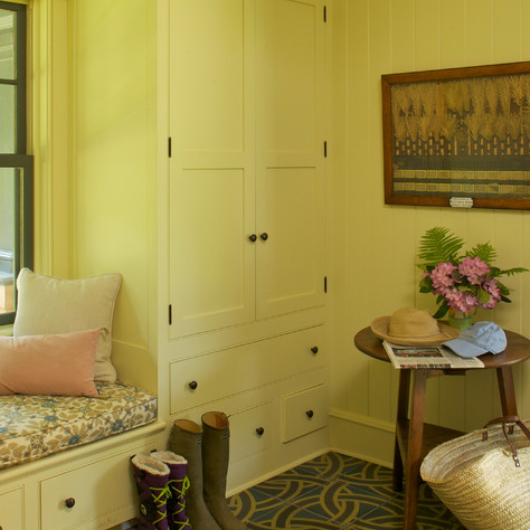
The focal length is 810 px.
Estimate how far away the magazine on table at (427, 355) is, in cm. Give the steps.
Opposite edges: (387, 354), (483, 363)
True size ≈ 33.7 cm
Size in pixels = √((483 − 387)² + (363 − 354)²) = 96 px
Depth = focal length × true size / size in pixels = 810 × 33.7 / 96 = 284.3 cm
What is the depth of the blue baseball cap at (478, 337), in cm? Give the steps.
Opposite edges: (442, 344), (505, 333)
True size ≈ 22.6 cm
Size in pixels = √((505 − 442)² + (344 − 333)²) = 64 px
Depth = focal length × true size / size in pixels = 810 × 22.6 / 64 = 286.0 cm
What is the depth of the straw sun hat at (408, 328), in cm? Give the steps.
Opposite edges: (370, 329), (455, 329)
True size ≈ 31.9 cm
Size in pixels = 455 − 370 = 85 px
Depth = focal length × true size / size in pixels = 810 × 31.9 / 85 = 304.0 cm
